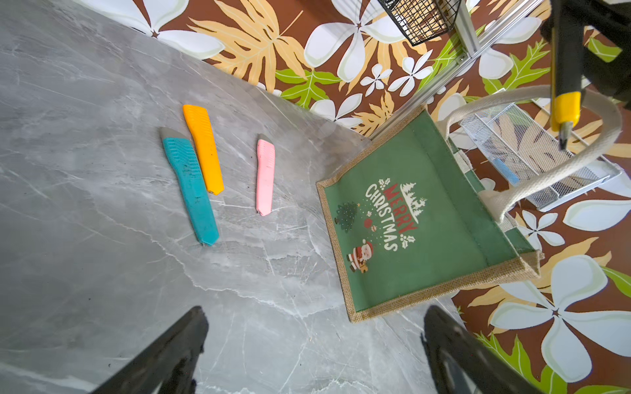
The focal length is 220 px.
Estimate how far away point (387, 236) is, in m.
0.343
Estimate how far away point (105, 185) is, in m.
0.228
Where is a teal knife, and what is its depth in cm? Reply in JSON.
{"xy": [178, 146], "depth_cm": 28.6}
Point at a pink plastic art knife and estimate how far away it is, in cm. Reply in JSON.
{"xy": [266, 152], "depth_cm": 39.4}
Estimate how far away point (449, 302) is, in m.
0.604
